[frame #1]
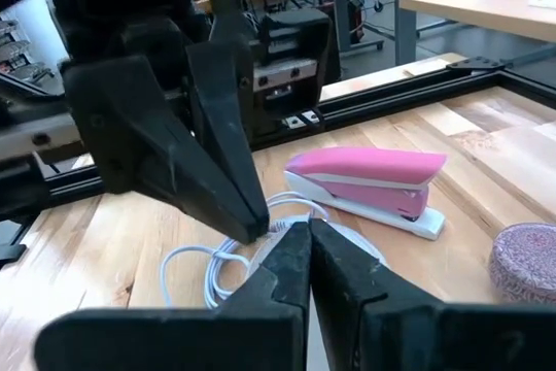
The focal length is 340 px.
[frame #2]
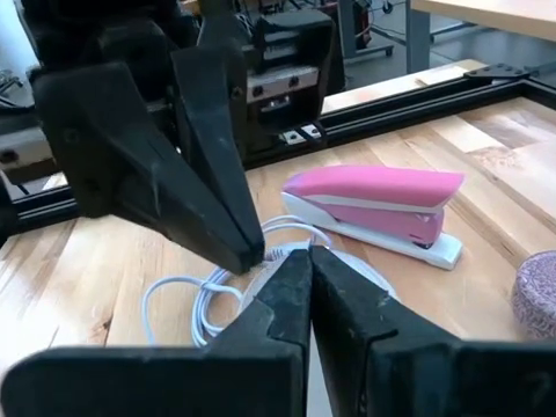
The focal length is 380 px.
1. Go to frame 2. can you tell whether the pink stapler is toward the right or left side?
Right.
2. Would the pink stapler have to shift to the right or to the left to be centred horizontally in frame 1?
Left.
